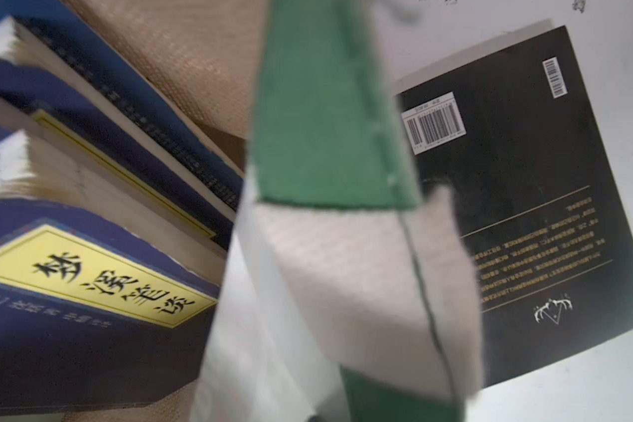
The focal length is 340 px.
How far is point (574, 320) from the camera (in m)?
0.24
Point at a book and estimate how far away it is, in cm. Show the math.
Location: (501, 130)
Endpoints: (475, 48), (574, 353)
Size in pixels = sqrt((574 - 475)**2 + (353 - 48)**2) = 321 px
True size ~ 22.3 cm
Depth = focal length * true size / size in pixels = 340 * 22.3 / 321 = 23.6 cm
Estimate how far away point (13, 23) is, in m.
0.07
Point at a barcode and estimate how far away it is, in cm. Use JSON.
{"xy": [551, 66], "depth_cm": 23.6}
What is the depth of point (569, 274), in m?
0.24
